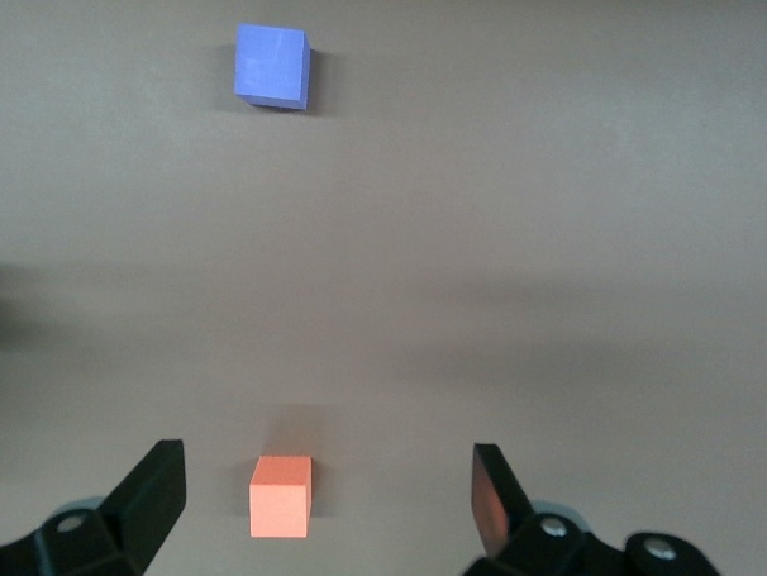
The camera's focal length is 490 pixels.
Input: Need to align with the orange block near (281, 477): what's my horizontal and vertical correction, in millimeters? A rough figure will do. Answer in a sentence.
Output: 77mm left and 205mm down should do it.
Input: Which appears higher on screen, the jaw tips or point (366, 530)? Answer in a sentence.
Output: The jaw tips are higher in the picture.
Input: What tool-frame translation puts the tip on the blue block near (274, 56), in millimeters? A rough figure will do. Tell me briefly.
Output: 68mm left, 221mm up and 300mm forward.
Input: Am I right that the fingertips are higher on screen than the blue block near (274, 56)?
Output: No.
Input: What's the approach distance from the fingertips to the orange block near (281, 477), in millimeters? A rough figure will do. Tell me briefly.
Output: Looks like 350mm.
